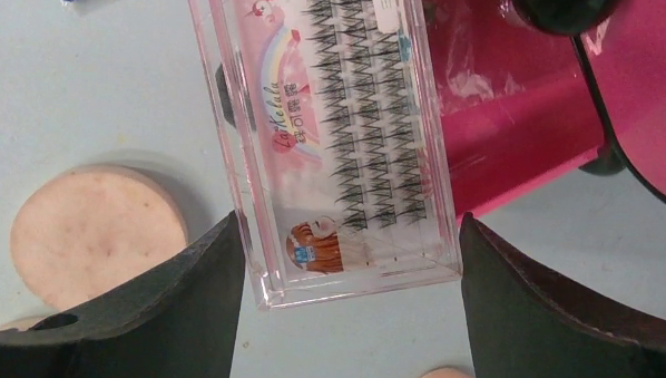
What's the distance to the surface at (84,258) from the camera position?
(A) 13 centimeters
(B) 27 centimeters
(B) 27 centimeters

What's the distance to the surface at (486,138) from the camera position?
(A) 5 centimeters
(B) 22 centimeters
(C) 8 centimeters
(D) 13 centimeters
(B) 22 centimeters

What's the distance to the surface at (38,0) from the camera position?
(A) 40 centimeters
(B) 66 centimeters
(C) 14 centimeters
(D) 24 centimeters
(D) 24 centimeters

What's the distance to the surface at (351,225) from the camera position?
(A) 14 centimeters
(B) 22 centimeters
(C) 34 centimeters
(A) 14 centimeters

